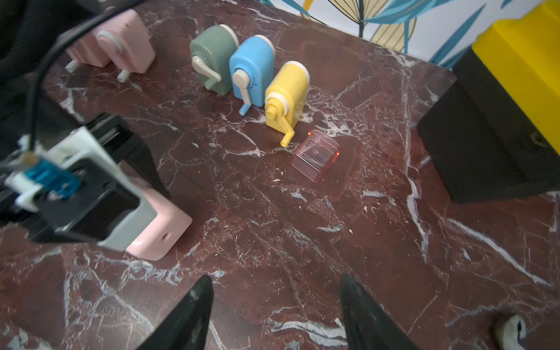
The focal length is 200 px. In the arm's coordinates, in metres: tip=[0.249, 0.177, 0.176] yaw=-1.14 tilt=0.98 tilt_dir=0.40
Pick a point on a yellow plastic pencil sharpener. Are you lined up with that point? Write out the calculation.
Yellow plastic pencil sharpener: pixel (286, 100)
Where the gripper would land, going straight down: (268, 289)
Offset right in the image ≈ 0.015 m
Offset up in the image ≈ 0.208 m
Image right, in the arm's axes = (cos(yaw), sin(yaw)) = (cos(-1.14), sin(-1.14)) = (0.418, -0.909)
Image up, in the arm's axes = (-sin(yaw), cos(yaw)) = (0.909, 0.418)
Move = offset right · image right + offset up · image up = 0.015 · (0.418, -0.909) + 0.208 · (0.909, 0.418) = (0.195, 0.073) m
New position = tip + move = (0.249, 0.177) + (0.195, 0.073) = (0.444, 0.250) m
Distance to move = √(0.195² + 0.073²) = 0.208 m
Lined up (within 0.02 m)? 0.208 ≥ 0.02, so no
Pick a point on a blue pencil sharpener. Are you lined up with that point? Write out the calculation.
Blue pencil sharpener: pixel (253, 66)
Where the gripper would land, going straight down: (268, 289)
Offset right in the image ≈ -0.033 m
Offset up in the image ≈ 0.265 m
Image right, in the arm's axes = (cos(yaw), sin(yaw)) = (cos(-1.14), sin(-1.14)) = (0.418, -0.909)
Image up, in the arm's axes = (-sin(yaw), cos(yaw)) = (0.909, 0.418)
Move = offset right · image right + offset up · image up = -0.033 · (0.418, -0.909) + 0.265 · (0.909, 0.418) = (0.227, 0.141) m
New position = tip + move = (0.249, 0.177) + (0.227, 0.141) = (0.476, 0.318) m
Distance to move = √(0.227² + 0.141²) = 0.267 m
Lined up (within 0.02 m)? 0.267 ≥ 0.02, so no
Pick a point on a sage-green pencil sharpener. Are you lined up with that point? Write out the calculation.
Sage-green pencil sharpener: pixel (213, 54)
Where the gripper would land, going straight down: (268, 289)
Offset right in the image ≈ -0.094 m
Offset up in the image ≈ 0.288 m
Image right, in the arm's axes = (cos(yaw), sin(yaw)) = (cos(-1.14), sin(-1.14)) = (0.418, -0.909)
Image up, in the arm's axes = (-sin(yaw), cos(yaw)) = (0.909, 0.418)
Move = offset right · image right + offset up · image up = -0.094 · (0.418, -0.909) + 0.288 · (0.909, 0.418) = (0.222, 0.206) m
New position = tip + move = (0.249, 0.177) + (0.222, 0.206) = (0.471, 0.383) m
Distance to move = √(0.222² + 0.206²) = 0.303 m
Lined up (within 0.02 m)? 0.303 ≥ 0.02, so no
